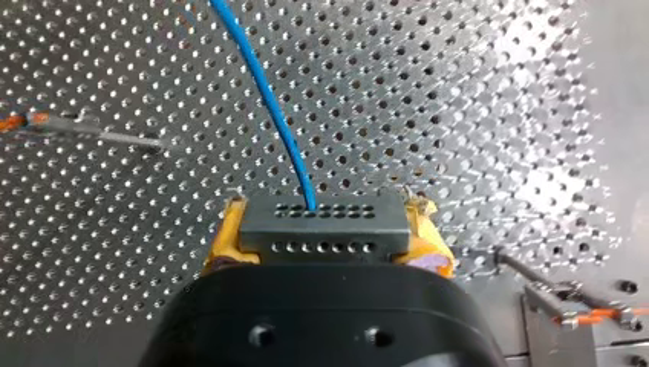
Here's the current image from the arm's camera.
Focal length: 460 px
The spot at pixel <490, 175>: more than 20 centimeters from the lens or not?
Yes
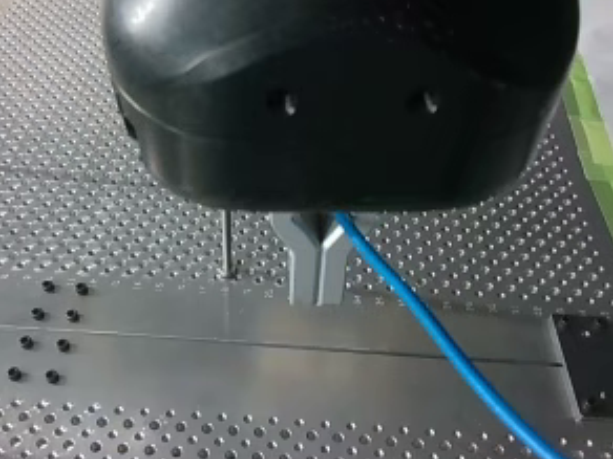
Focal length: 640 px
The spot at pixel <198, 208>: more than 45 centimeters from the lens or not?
Yes
